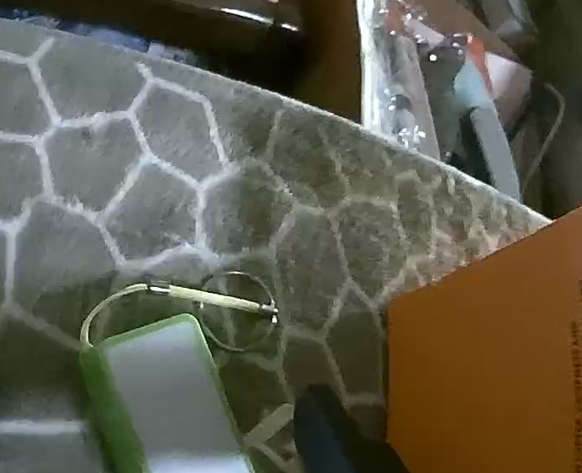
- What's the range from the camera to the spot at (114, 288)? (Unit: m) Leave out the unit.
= 0.132
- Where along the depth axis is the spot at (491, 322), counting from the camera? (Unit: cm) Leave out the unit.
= 13.5
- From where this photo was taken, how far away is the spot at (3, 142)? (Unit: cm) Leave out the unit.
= 12.8
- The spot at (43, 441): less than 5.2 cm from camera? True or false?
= False
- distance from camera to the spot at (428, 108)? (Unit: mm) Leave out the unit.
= 540
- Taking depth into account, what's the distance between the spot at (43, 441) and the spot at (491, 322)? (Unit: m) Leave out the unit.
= 0.121
